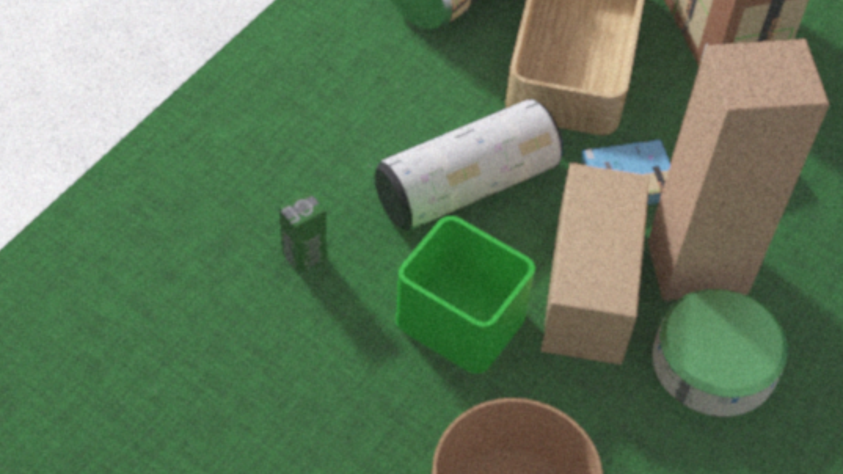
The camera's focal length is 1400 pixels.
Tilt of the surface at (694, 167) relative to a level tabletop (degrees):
90 deg
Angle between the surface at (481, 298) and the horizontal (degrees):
1 deg
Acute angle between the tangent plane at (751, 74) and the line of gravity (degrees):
90 deg
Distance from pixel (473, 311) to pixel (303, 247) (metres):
0.127 m
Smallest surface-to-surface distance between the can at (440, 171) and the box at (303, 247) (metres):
0.055 m
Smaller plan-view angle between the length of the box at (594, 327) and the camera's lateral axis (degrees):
81 deg
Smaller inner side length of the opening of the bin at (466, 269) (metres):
0.059 m
